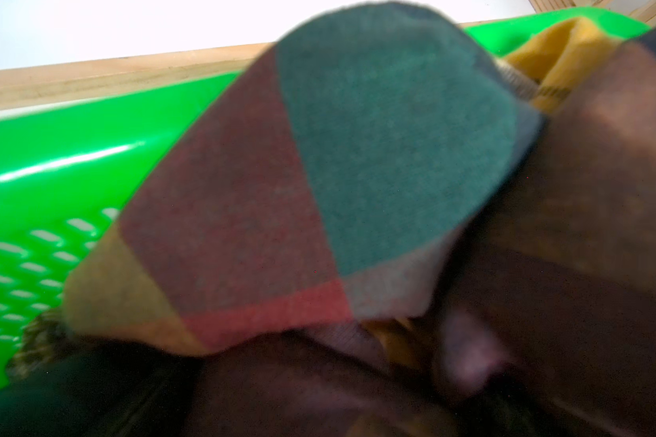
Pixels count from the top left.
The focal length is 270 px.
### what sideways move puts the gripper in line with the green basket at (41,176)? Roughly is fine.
8 cm to the left

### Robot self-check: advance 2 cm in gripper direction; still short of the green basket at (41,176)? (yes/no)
no

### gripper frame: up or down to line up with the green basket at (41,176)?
up

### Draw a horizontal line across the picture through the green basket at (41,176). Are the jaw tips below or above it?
below

